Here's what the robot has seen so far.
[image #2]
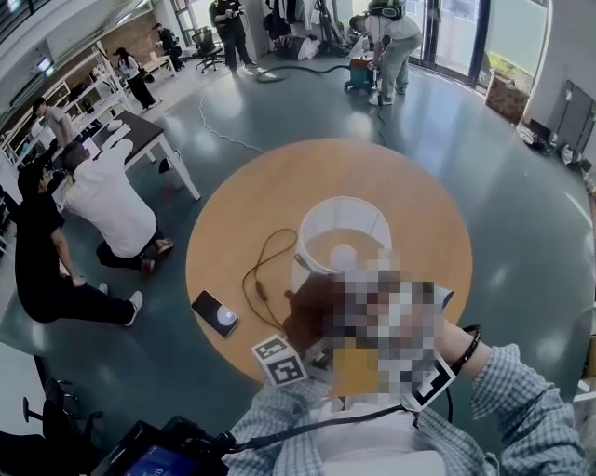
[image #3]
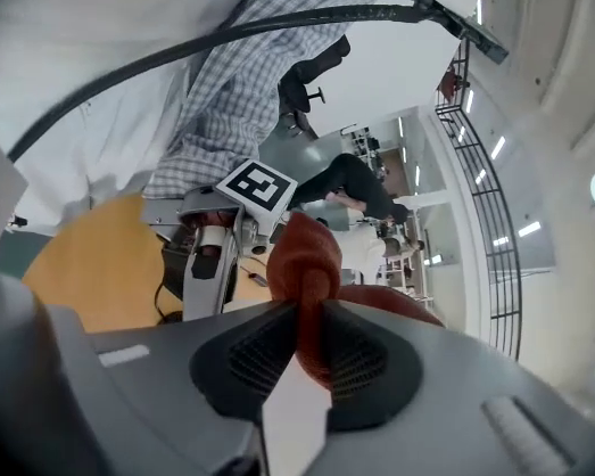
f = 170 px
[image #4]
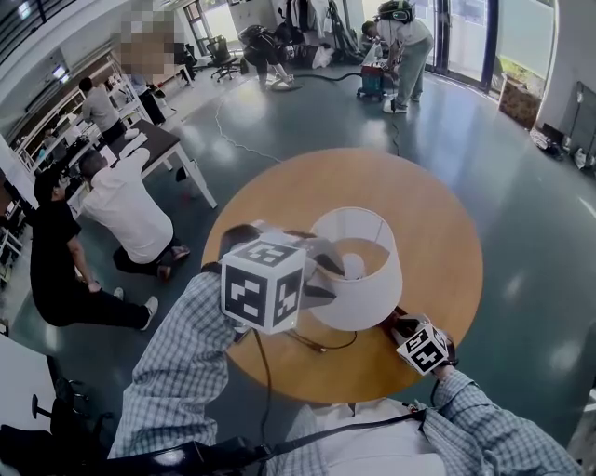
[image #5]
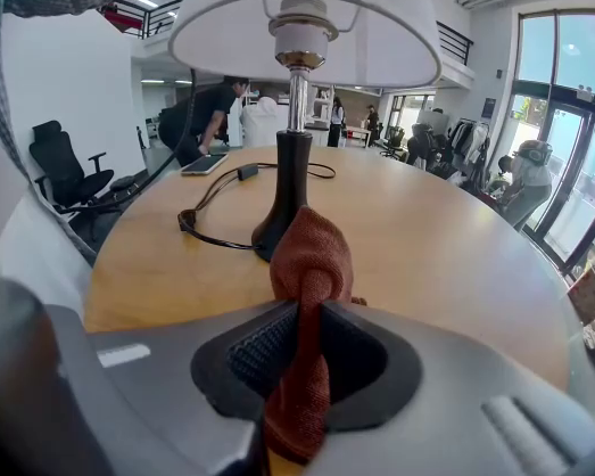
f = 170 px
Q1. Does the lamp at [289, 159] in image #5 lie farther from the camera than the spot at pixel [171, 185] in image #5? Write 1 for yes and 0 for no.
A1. 0

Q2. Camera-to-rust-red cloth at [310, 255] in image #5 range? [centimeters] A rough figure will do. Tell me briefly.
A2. Roughly 11 centimeters from the viewpoint.

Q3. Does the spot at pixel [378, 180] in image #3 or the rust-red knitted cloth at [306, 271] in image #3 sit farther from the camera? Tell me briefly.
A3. The spot at pixel [378, 180] in image #3 is farther.

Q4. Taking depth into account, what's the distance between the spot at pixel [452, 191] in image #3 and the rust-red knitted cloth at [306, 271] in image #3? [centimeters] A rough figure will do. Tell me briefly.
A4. I'd say 419 centimeters.

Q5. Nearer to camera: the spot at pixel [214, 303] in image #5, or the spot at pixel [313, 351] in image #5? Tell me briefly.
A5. The spot at pixel [313, 351] in image #5, it seems.

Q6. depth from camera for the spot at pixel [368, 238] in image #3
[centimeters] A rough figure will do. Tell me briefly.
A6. About 141 centimeters.

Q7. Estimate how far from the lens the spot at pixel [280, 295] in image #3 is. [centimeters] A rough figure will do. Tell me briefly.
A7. Estimated at 11 centimeters.

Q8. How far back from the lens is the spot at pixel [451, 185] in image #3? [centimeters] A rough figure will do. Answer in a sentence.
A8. The spot at pixel [451, 185] in image #3 sits about 270 centimeters away.

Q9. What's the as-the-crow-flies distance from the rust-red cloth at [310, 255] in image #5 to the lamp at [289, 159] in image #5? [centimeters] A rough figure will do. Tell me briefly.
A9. I get 9 centimeters.

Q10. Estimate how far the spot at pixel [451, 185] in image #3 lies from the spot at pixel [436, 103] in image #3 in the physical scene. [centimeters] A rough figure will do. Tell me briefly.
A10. My estimate is 232 centimeters.

